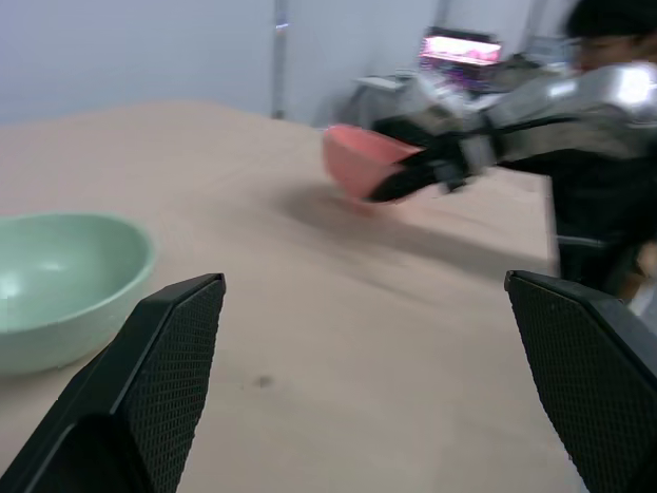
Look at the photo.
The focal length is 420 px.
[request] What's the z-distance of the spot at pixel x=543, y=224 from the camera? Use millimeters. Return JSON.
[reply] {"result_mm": 500}
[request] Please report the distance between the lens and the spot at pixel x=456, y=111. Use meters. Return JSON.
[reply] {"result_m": 0.383}
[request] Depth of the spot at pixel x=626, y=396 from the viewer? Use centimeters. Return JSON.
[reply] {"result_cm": 6.2}
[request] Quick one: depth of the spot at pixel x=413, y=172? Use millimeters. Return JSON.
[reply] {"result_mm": 393}
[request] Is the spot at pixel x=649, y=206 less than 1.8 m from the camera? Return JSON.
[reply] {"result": true}
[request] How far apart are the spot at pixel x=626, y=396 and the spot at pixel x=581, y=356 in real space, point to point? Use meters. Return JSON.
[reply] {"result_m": 0.011}
